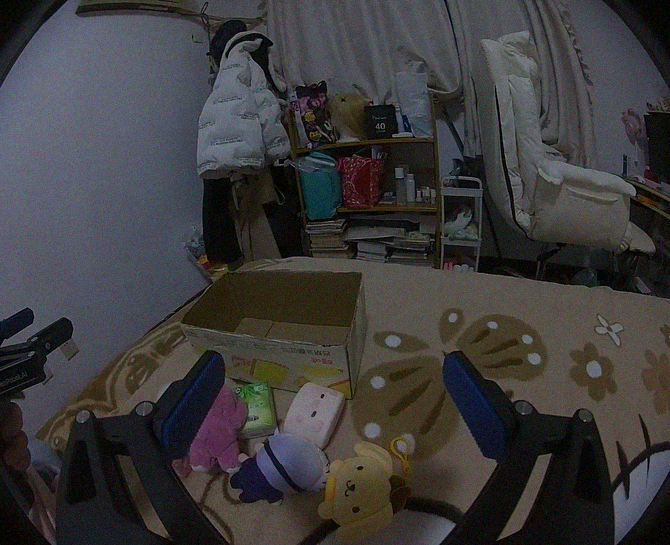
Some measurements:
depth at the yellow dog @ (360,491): 17.7cm
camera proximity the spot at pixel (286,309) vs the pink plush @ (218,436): the pink plush @ (218,436)
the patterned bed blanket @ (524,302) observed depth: 42.9cm
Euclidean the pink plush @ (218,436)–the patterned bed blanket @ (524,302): 57.3cm
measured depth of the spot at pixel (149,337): 49.3cm
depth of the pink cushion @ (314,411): 25.8cm
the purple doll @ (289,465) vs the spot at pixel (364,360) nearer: the purple doll @ (289,465)
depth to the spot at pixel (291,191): 138.7cm
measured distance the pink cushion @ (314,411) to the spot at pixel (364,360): 14.1cm
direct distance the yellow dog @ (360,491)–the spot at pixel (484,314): 37.6cm
